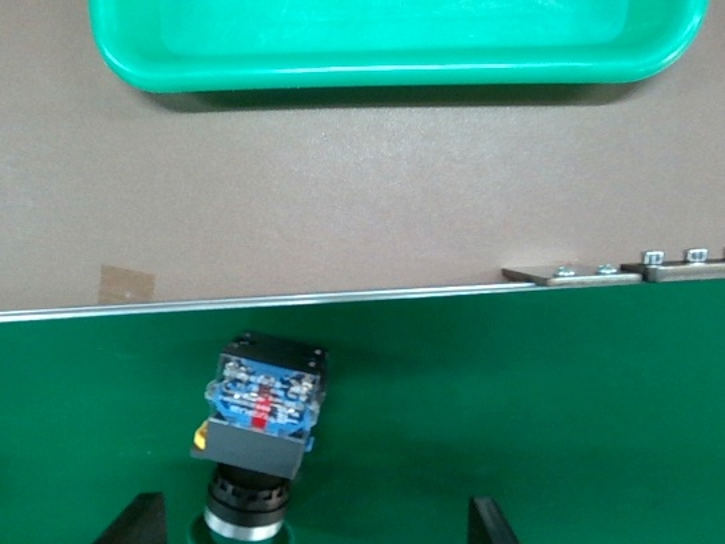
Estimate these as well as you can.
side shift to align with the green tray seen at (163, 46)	left 78 mm
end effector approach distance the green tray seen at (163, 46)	97 mm
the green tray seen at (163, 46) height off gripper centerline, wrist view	up 179 mm
